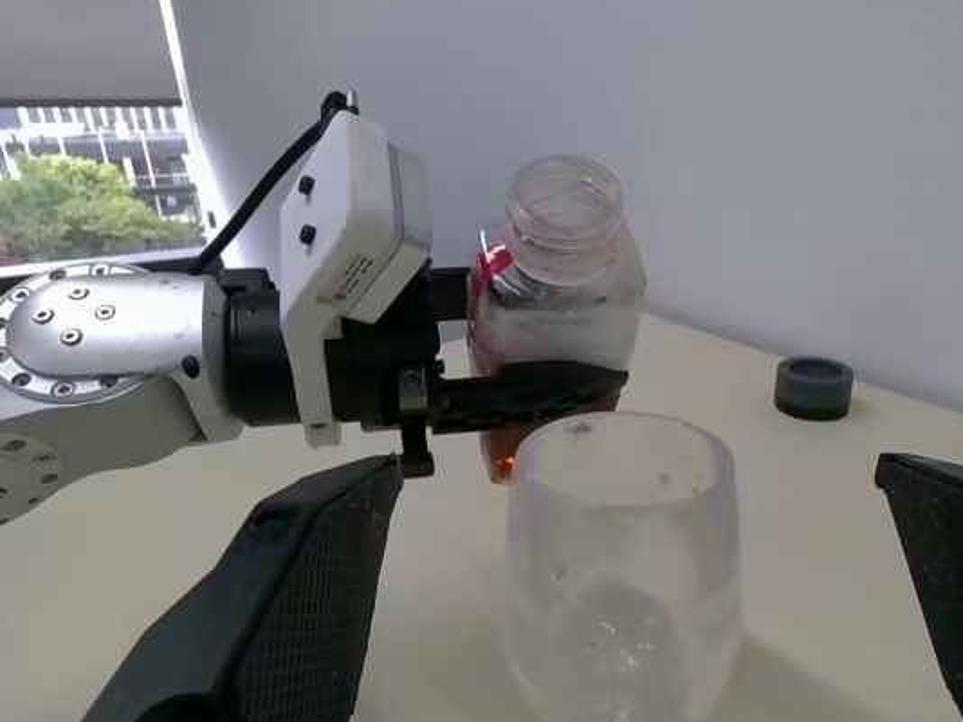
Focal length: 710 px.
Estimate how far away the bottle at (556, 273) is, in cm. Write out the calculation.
True size ≈ 6.5 cm
Endpoints: (556, 156), (556, 358)
Size in pixels = 358 - 156 = 202 px
Depth = focal length * true size / size in pixels = 710 * 6.5 / 202 = 22.8 cm
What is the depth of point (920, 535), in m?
0.09
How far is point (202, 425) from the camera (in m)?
0.24
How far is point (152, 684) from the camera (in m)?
0.06
